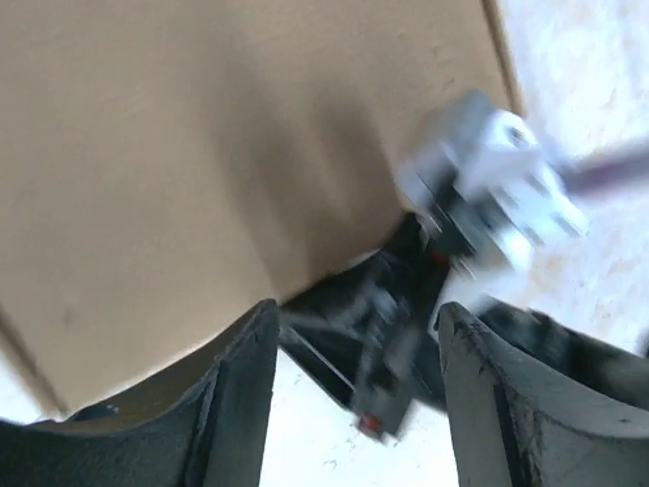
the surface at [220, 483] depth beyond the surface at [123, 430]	3 centimeters.
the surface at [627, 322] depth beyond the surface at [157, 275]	13 centimeters.
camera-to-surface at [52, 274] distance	26 centimeters.
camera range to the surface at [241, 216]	29 centimeters.
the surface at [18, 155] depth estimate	25 centimeters.
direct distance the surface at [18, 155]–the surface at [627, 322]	44 centimeters.
